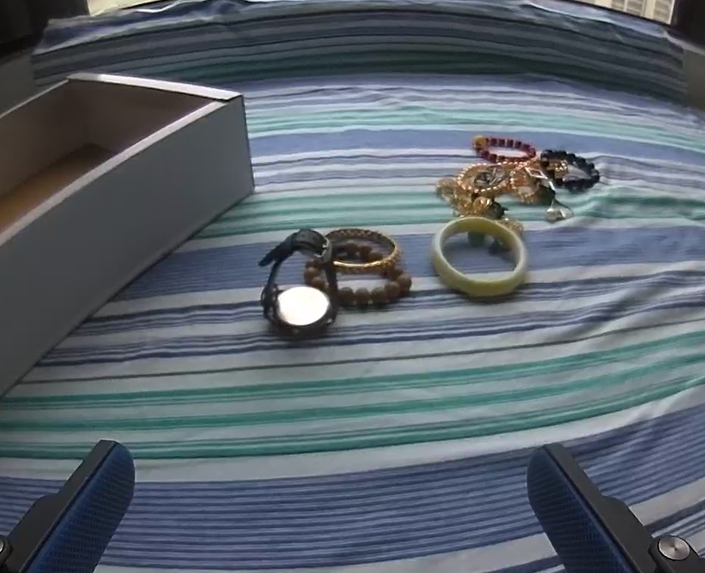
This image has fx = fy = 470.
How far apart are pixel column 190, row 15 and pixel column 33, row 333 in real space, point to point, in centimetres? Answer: 55.6 centimetres.
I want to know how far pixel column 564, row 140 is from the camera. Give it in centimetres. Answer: 51.8 centimetres.
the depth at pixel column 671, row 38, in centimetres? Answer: 67.3 centimetres.
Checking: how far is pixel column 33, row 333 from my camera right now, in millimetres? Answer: 272 millimetres.
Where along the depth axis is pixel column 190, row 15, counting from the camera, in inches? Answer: 23.7 inches.
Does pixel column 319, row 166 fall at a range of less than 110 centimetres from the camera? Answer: Yes.
